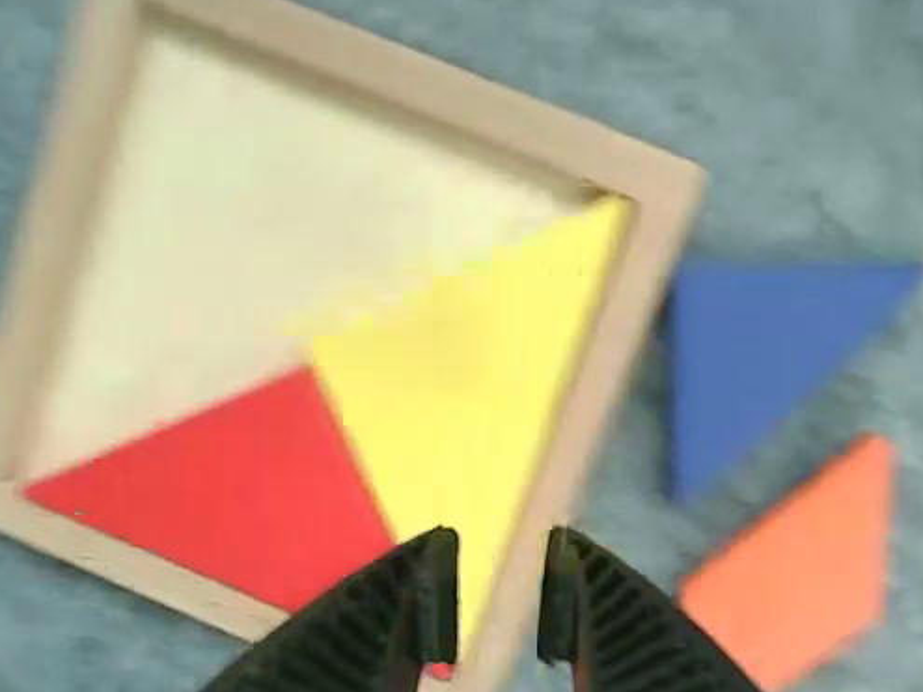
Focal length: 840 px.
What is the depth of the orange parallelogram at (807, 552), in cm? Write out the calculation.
Physical span ≈ 2.9 cm
Edges: (772, 507), (867, 629)
Apparent span = √((867 - 772)² + (629 - 507)²) = 155 px
Distance = focal length × physical span / apparent span = 840 × 2.9 / 155 = 15.7 cm
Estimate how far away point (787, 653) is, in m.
0.162
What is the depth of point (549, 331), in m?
0.160
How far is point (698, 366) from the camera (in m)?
0.160
